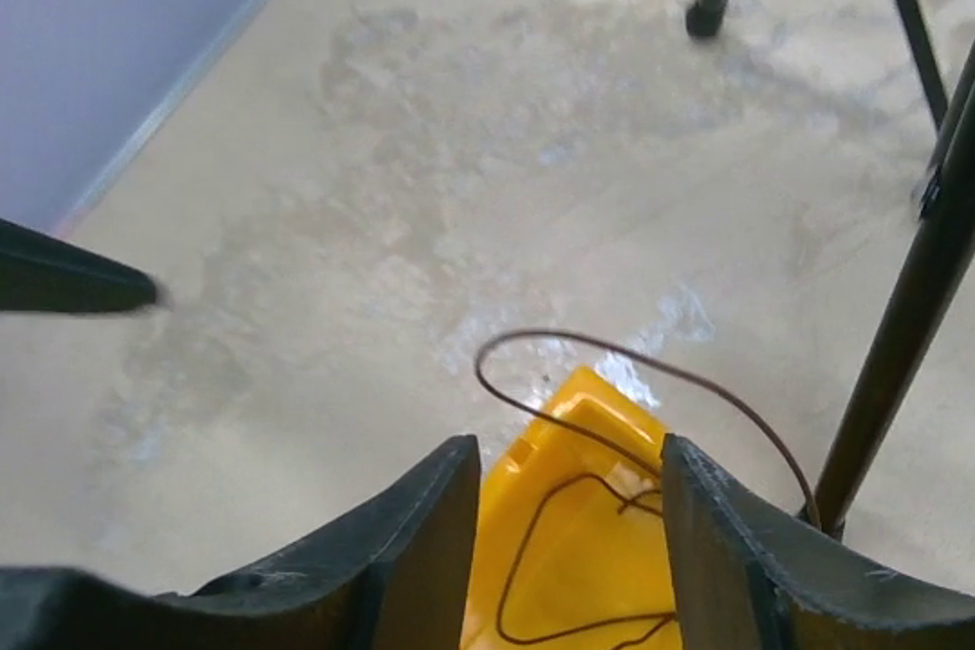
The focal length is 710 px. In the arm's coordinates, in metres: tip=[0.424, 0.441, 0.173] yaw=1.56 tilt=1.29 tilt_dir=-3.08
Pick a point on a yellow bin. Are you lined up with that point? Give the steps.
Yellow bin: pixel (593, 562)
Where the gripper would land if lowered vertically: (662, 555)
Error right in the image ≈ -0.028 m
Error up in the image ≈ -0.002 m
Image right, in the arm's axes = (cos(yaw), sin(yaw)) = (cos(1.56), sin(1.56)) = (0.011, 1.000)
Image up, in the arm's axes = (-sin(yaw), cos(yaw)) = (-1.000, 0.011)
Move = error right × image right + error up × image up = -0.028 × (0.011, 1.000) + (-0.002) × (-1.000, 0.011) = (0.002, -0.028) m
Goal = tip + move = (0.424, 0.441) + (0.002, -0.028) = (0.426, 0.413) m
Length of the move = √(0.002² + (-0.028)²) = 0.028 m
Lined up (within 0.02 m)? 0.028 ≥ 0.02, so no
